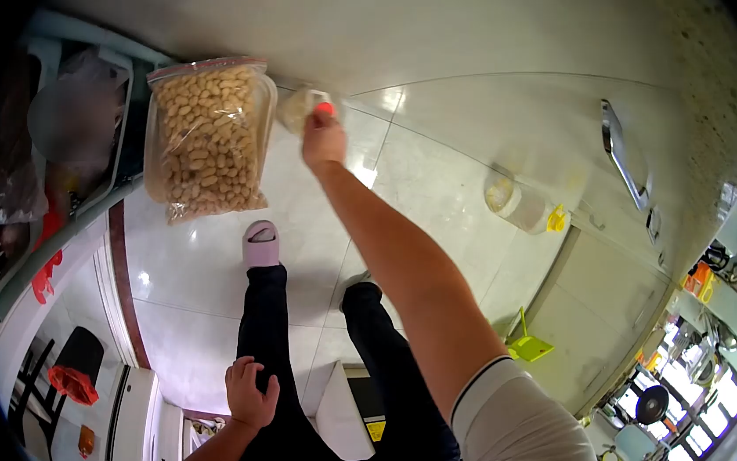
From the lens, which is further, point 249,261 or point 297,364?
point 297,364

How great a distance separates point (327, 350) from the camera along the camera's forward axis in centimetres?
107.9

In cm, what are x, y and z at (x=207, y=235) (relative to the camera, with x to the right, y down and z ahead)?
(-51.3, 1.1, 75.3)

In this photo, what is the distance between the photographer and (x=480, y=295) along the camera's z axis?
50.05 inches

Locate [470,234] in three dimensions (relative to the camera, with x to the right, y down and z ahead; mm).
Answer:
(417, 13, 1060)

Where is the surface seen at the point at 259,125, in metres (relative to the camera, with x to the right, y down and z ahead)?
(-0.200, -0.192, 0.437)

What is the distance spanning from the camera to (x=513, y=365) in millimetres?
201

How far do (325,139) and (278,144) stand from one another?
400mm

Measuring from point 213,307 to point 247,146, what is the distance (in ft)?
2.16

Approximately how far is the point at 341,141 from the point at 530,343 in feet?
4.66

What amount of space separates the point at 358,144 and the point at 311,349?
2.766ft

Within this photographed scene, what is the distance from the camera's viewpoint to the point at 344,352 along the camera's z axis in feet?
3.62

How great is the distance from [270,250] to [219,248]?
0.567 feet

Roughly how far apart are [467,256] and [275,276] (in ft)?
2.57

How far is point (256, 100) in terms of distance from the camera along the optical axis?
0.41 metres

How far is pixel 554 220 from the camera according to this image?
29.59 inches

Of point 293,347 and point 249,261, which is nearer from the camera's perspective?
point 249,261

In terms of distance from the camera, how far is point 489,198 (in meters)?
0.99

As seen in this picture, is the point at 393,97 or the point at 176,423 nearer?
the point at 393,97

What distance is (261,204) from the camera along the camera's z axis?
0.47 m

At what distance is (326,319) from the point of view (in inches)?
39.46
